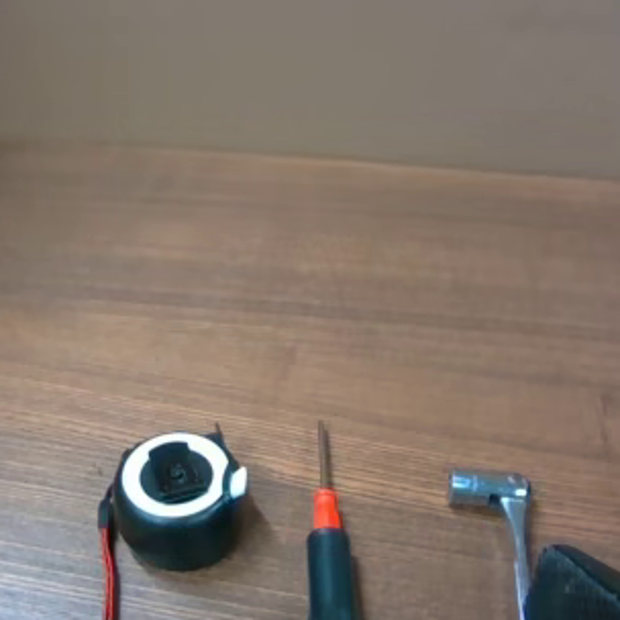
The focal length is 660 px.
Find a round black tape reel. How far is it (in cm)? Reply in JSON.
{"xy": [182, 480], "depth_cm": 27.3}
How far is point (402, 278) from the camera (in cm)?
44.4
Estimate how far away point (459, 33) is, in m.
0.519
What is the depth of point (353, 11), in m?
0.529
